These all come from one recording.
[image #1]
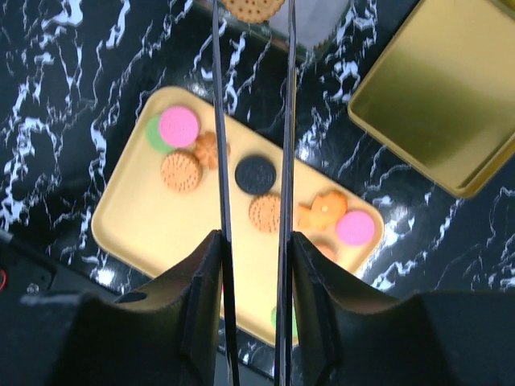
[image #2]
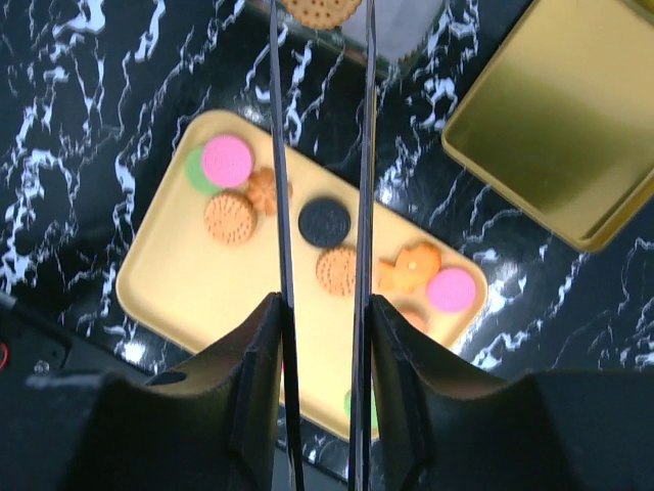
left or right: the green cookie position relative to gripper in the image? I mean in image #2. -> left
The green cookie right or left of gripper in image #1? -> left
